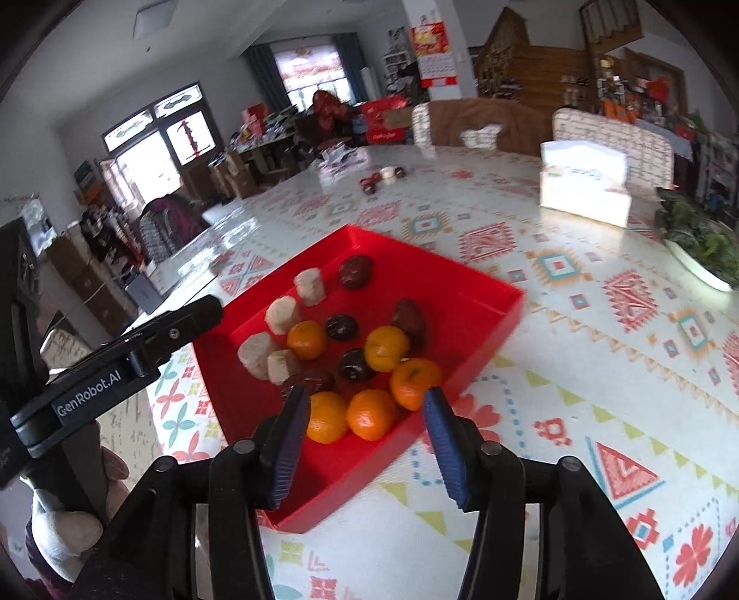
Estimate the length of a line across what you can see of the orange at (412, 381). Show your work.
Physical size ~ 3.4 cm
Edges: (396, 401), (431, 361)
Size in pixels = sqrt((431 - 396)**2 + (401 - 361)**2) = 53 px
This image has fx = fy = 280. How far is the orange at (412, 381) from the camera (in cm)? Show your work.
Depth = focal length * physical size / size in pixels = 280 * 3.4 / 53 = 18.0 cm
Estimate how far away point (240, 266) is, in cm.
43.0
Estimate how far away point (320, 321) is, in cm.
27.7
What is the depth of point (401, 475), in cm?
16.0
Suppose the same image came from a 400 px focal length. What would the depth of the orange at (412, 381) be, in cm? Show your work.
Depth = focal length * physical size / size in pixels = 400 * 3.4 / 53 = 25.7 cm
